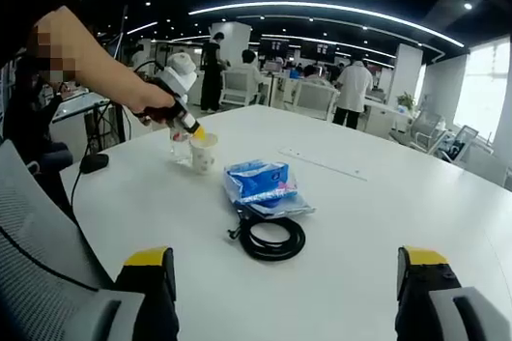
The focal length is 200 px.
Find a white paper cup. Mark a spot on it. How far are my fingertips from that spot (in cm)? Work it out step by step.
Where the fingertips would meet: pixel (302, 247), depth ≈ 12.8 cm
White paper cup: pixel (203, 148), depth ≈ 41.3 cm
Forward = object depth − fingertip depth = 41.3 − 12.8 = 28.5 cm
Right of the fingertips ≈ -18.8 cm
Down from the fingertips ≈ -9.0 cm
Distance = √(forward² + right² + down²) = √(28.5² + (-18.8)² + (-9.0)²) = 35.3 cm
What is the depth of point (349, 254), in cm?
30.8
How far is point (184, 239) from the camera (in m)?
0.274
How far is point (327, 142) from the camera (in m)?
0.767
